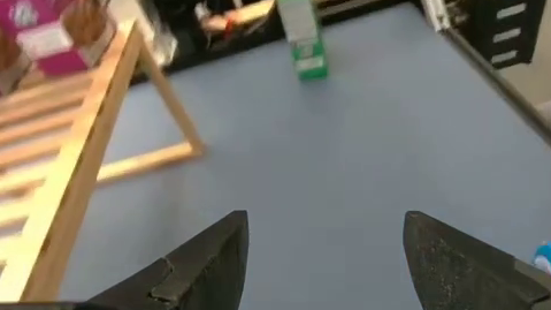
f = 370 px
- Can you tell me whether the point at (272,248) or the point at (405,61) is closer to the camera?
= point at (272,248)
- Can you tell me whether the point at (428,50) or the point at (137,256) is closer to the camera?
= point at (137,256)
- Can you tell me whether the point at (62,98) or the point at (51,299) is closer to the camera?
= point at (51,299)
- distance from camera to the point at (324,288) (m)? Roughly is fine. Leave out the unit.
= 0.30
- Tell me how far it is between the point at (428,50) and the point at (137,256). In m, please. Roughly is fine. Leave out the unit.
= 0.43
- Please give distance of the point at (62,98) from the point at (51,299). In m, please. Roughly is fine. Leave out the unit.
= 0.16
- What's the length of the vector from the point at (324,288) to the point at (405,61) (m)? Roughly is fine. Leave out the unit.
= 0.32
